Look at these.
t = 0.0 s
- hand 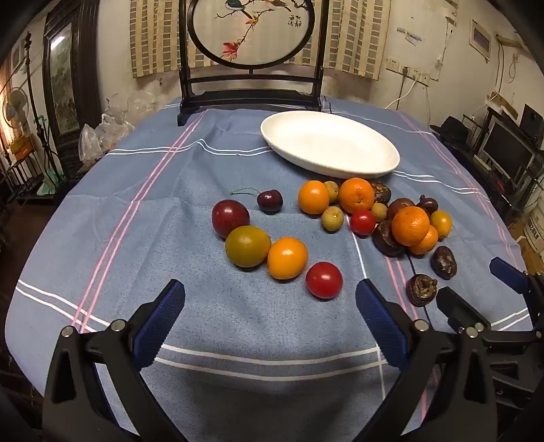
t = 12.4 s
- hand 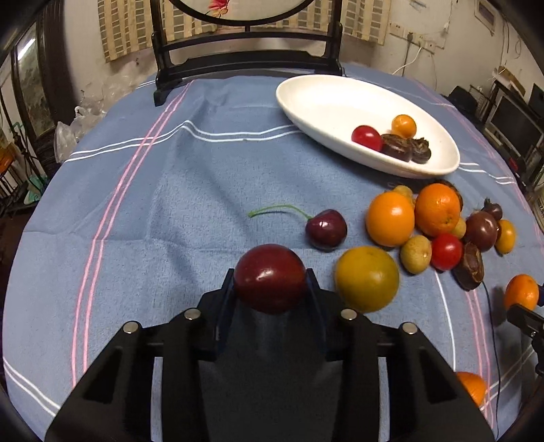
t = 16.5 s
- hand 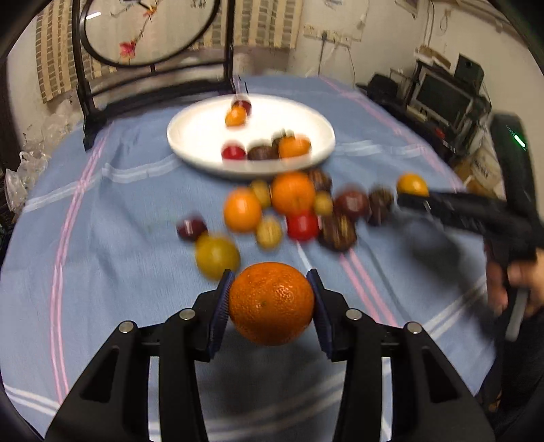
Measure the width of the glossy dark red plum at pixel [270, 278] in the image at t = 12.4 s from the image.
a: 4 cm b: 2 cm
a
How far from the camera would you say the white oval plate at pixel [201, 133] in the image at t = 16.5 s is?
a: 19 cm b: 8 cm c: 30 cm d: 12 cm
c
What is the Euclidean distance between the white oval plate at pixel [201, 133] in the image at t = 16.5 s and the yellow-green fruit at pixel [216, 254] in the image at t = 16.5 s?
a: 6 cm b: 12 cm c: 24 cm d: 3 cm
c
